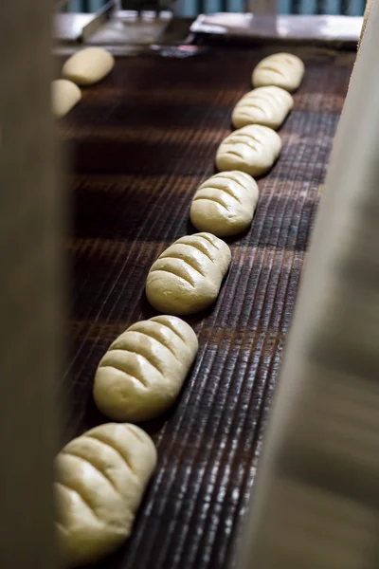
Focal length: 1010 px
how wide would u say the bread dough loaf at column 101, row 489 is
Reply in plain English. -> Around 11 centimeters across.
